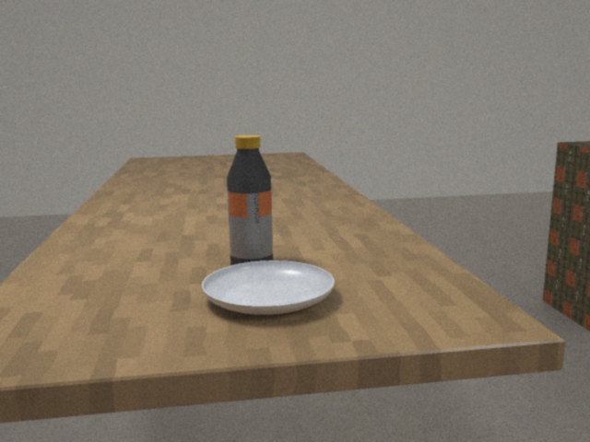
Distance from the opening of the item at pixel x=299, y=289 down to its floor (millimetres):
16 millimetres
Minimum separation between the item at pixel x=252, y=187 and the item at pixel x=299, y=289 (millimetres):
24 millimetres
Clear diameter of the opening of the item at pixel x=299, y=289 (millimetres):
133 millimetres
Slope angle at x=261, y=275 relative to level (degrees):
26 degrees
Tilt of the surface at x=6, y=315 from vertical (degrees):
90 degrees
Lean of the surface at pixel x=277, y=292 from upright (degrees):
90 degrees
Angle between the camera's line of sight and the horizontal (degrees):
14 degrees
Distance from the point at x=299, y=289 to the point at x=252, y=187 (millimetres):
133 millimetres
